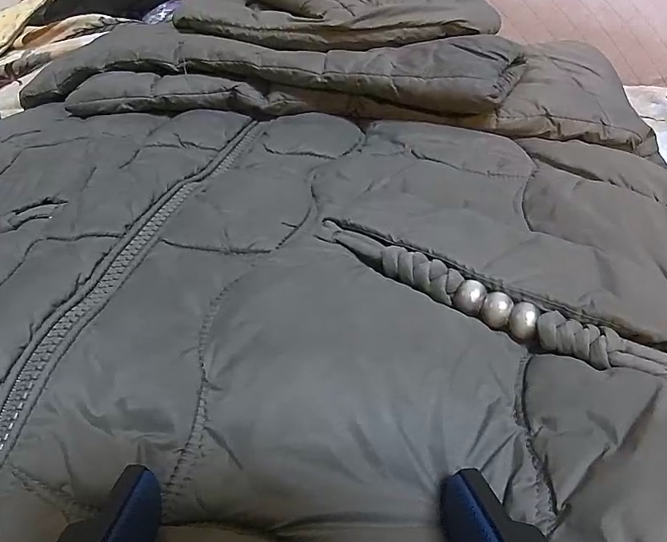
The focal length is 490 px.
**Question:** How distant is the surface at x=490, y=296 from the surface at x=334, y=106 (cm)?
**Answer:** 18.0 cm

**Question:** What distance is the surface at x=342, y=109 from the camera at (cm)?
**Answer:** 28.5 cm

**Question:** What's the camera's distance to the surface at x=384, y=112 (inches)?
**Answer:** 10.9 in

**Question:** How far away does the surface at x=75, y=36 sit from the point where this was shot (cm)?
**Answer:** 64.6 cm

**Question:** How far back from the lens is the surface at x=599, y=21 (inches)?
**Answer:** 20.9 in

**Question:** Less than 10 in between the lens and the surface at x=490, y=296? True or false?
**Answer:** True

